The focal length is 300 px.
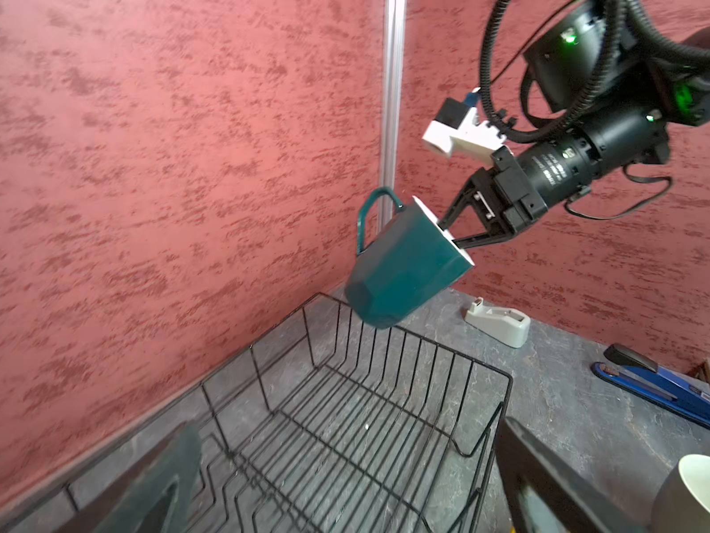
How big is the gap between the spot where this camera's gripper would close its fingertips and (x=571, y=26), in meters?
0.310

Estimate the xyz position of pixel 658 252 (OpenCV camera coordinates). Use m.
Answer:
(0.574, -0.026, 0.580)

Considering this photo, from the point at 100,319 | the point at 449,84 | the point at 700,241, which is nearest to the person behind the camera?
the point at 100,319

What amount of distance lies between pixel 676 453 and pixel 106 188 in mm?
846

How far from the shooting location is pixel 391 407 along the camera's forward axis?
0.493 m

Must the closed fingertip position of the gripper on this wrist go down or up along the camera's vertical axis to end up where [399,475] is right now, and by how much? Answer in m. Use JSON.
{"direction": "down", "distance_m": 0.210}

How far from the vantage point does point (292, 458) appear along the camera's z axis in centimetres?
41.8

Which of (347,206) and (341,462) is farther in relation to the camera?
(347,206)

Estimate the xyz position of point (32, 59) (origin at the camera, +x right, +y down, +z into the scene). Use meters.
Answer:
(-0.321, -0.193, 0.286)

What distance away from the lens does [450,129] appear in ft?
1.009

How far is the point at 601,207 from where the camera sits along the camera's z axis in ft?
2.009

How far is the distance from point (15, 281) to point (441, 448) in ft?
1.860

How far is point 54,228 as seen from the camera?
0.336 metres

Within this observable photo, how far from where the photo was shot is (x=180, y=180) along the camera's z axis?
0.430 m

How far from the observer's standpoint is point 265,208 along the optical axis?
56.6cm

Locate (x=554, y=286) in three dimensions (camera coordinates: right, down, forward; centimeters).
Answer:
(46.7, 4.3, 71.2)

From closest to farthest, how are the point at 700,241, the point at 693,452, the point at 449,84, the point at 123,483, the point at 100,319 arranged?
1. the point at 123,483
2. the point at 100,319
3. the point at 693,452
4. the point at 700,241
5. the point at 449,84

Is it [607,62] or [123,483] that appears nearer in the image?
[123,483]

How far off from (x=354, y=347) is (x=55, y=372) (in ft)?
1.484

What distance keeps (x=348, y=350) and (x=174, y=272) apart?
0.336 m

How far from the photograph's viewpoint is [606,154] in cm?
25.1

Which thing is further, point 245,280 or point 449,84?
point 449,84

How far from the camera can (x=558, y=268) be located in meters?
0.694

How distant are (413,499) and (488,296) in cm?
56.2

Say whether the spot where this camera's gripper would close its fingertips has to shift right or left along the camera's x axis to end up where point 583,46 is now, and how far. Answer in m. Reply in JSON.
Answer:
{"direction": "right", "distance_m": 0.179}

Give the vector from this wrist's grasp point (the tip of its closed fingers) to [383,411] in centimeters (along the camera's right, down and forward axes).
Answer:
(4.7, 16.9, 39.0)

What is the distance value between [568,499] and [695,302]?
77.7 centimetres
